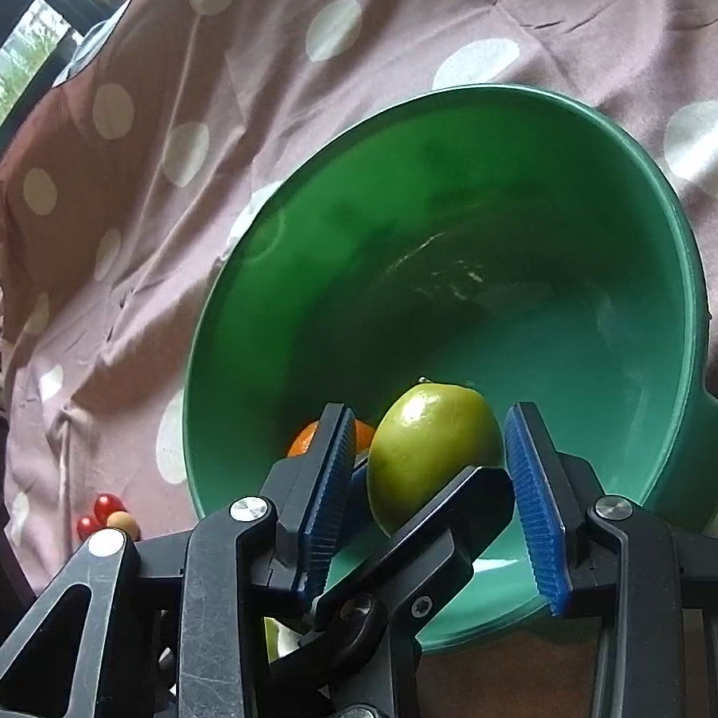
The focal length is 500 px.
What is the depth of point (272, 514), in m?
0.076
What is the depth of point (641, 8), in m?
0.276
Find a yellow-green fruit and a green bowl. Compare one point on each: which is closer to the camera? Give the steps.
Yellow-green fruit: at (436, 446), depth ≈ 11.5 cm
Green bowl: at (476, 90), depth ≈ 18.1 cm
Comparison: 11.5 < 18.1
Closer: yellow-green fruit
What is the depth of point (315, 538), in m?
0.075
